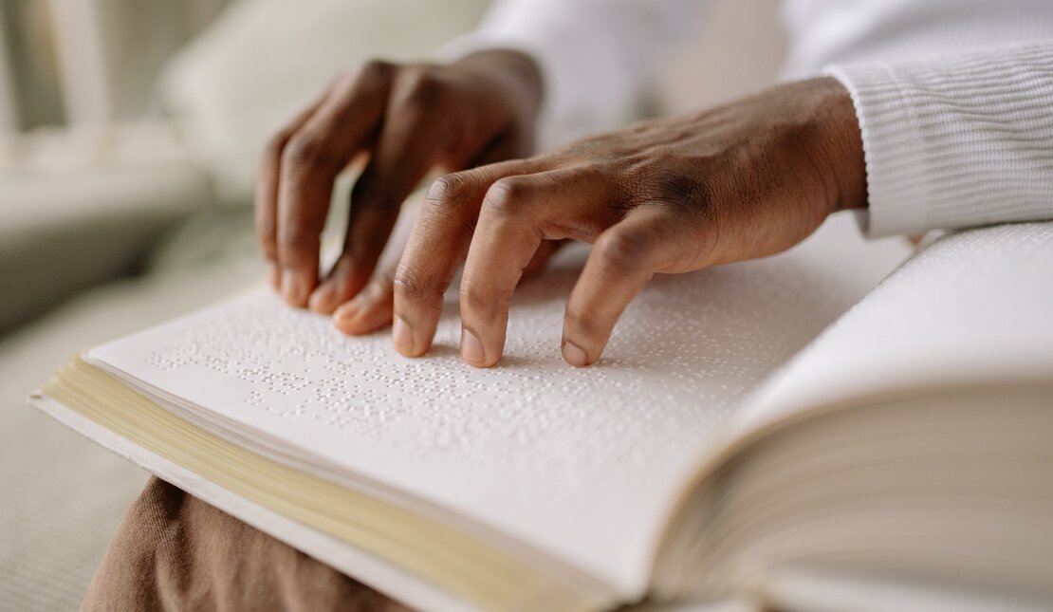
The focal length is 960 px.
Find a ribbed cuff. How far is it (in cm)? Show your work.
Pixel: (888, 151)
Endpoints: (871, 64), (902, 232)
Apparent span = √((902 - 871)² + (232 - 64)²) = 171 px
True span ≈ 7.0 cm
Distance = focal length · true span / apparent span = 960 · 7.0 / 171 = 39.3 cm
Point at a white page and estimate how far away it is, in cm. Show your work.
Pixel: (526, 405)
Endpoints: (96, 361), (905, 254)
Apparent span = √((905 - 96)² + (361 - 254)²) = 816 px
True span ≈ 29.0 cm
Distance = focal length · true span / apparent span = 960 · 29.0 / 816 = 34.1 cm
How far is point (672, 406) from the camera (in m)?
0.32
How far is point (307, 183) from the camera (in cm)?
46.9
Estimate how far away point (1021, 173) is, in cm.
37.7
